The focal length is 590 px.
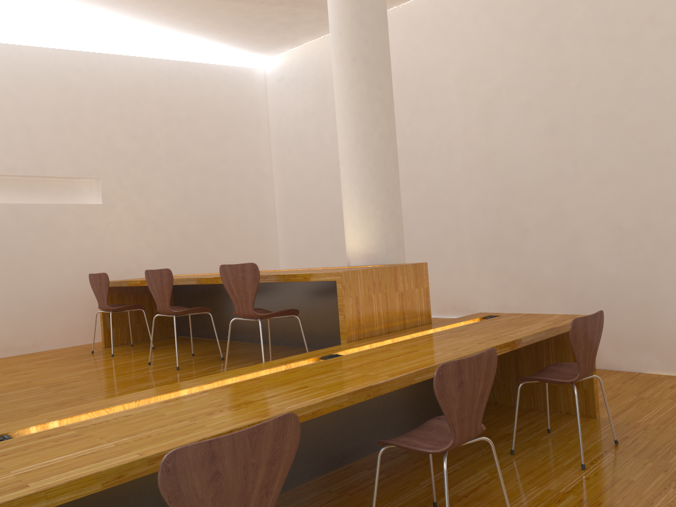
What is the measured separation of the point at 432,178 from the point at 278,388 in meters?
3.97

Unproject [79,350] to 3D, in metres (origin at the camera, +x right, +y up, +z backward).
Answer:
(-2.36, -0.88, -5.35)

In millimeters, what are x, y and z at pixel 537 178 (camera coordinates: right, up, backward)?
(1691, 637, -4975)

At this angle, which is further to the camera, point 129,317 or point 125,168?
point 125,168

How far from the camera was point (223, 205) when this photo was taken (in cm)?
694

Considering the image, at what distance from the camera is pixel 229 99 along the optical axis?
708cm

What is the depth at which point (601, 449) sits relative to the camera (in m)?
2.93

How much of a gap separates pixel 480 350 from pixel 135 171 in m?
4.72

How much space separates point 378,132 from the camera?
13.3ft

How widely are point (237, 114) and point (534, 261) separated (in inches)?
158

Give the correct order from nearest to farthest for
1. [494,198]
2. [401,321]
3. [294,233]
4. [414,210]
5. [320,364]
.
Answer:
[320,364]
[401,321]
[494,198]
[414,210]
[294,233]

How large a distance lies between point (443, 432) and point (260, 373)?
31.6 inches

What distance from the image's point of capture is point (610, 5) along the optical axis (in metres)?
4.48

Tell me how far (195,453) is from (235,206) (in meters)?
5.95

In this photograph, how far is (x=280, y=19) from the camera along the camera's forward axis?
20.1ft

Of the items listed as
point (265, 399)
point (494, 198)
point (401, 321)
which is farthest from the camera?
point (494, 198)

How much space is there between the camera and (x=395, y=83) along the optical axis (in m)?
6.00

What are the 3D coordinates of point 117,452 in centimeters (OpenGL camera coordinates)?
(-58, -52, -154)

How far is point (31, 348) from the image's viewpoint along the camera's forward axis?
5.39 meters

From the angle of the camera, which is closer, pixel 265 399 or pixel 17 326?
pixel 265 399

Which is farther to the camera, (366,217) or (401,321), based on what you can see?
(366,217)

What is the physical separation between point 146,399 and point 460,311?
3.93 meters

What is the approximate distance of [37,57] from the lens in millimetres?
5562
